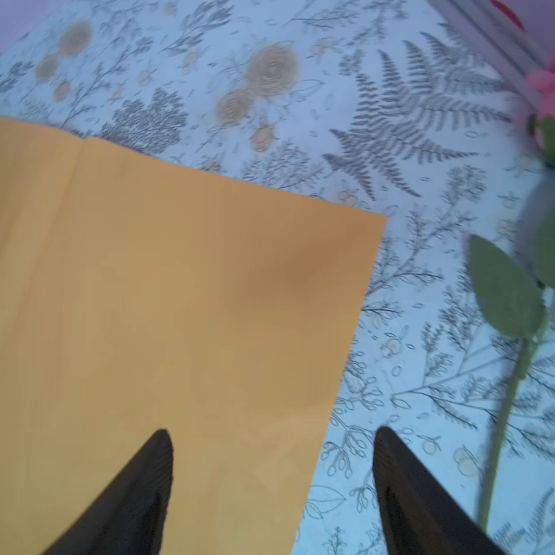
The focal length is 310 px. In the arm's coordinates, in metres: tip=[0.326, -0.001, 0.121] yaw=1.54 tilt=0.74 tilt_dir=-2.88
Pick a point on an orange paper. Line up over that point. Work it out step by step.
Orange paper: at (156, 292)
Going straight down, the gripper lands at: (314, 397)
Error right in the image ≈ -0.118 m
Error up in the image ≈ 0.068 m
Image right, in the arm's axes = (cos(yaw), sin(yaw)) = (cos(1.54), sin(1.54)) = (0.031, 1.000)
Image up, in the arm's axes = (-sin(yaw), cos(yaw)) = (-1.000, 0.031)
Move = error right · image right + error up · image up = -0.118 · (0.031, 1.000) + 0.068 · (-1.000, 0.031) = (-0.072, -0.116) m
Target = tip + move = (0.326, -0.001) + (-0.072, -0.116) = (0.254, -0.117) m
Length of the move = √((-0.072)² + (-0.116)²) = 0.137 m
Lined up to begin with (within 0.02 m)? 0.137 ≥ 0.02, so no
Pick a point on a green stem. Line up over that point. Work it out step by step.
Green stem: at (533, 343)
Going straight down, the gripper lands at: (314, 397)
Error right in the image ≈ 0.118 m
Error up in the image ≈ 0.030 m
Image right, in the arm's axes = (cos(yaw), sin(yaw)) = (cos(1.54), sin(1.54)) = (0.031, 1.000)
Image up, in the arm's axes = (-sin(yaw), cos(yaw)) = (-1.000, 0.031)
Move = error right · image right + error up · image up = 0.118 · (0.031, 1.000) + 0.030 · (-1.000, 0.031) = (-0.026, 0.119) m
Target = tip + move = (0.326, -0.001) + (-0.026, 0.119) = (0.300, 0.118) m
Length of the move = √((-0.026)² + 0.119²) = 0.122 m
Lined up to begin with (within 0.02 m)? 0.122 ≥ 0.02, so no
